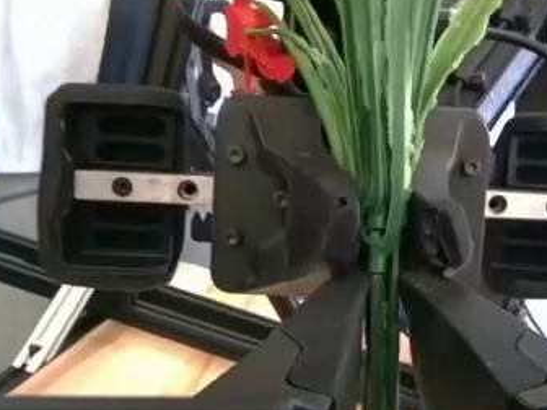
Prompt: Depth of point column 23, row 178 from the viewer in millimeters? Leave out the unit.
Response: 3492

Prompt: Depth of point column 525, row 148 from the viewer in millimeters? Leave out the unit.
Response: 173

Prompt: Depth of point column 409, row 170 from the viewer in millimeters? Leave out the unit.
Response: 113

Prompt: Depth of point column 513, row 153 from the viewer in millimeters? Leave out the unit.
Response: 172

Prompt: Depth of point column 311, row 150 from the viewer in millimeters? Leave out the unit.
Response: 144

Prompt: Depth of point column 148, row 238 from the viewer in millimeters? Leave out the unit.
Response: 182

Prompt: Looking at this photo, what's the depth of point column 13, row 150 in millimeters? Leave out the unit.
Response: 3351

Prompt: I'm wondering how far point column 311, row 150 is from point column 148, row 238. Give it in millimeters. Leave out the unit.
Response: 69

